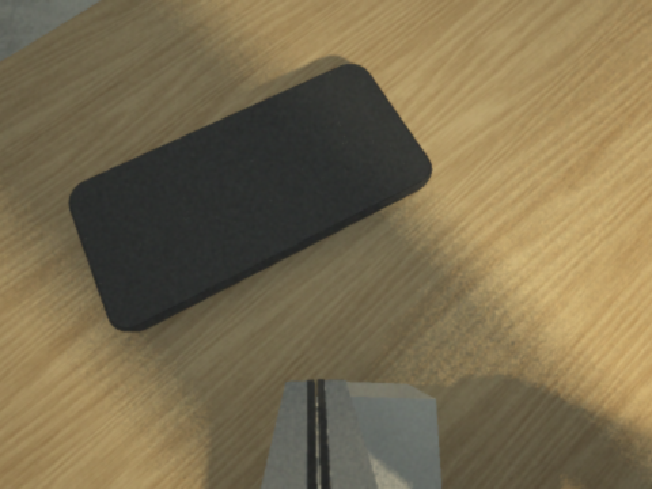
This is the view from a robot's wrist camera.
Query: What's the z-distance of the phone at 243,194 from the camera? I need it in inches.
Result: The depth is 5.9 inches.
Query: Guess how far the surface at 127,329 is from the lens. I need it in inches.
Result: Roughly 5.3 inches from the viewpoint.
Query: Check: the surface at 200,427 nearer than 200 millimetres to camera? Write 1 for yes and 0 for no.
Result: 1
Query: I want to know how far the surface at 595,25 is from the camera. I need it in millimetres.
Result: Around 190 millimetres.
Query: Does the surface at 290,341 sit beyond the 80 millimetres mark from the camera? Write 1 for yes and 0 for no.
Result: 1
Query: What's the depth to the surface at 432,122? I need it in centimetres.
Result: About 17.1 centimetres.
